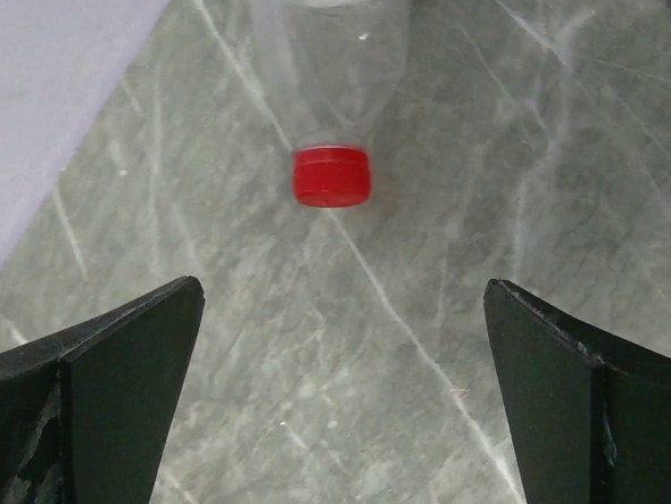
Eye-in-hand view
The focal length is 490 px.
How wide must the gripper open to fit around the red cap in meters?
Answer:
0.030 m
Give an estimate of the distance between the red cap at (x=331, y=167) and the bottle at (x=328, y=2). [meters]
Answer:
0.079 m
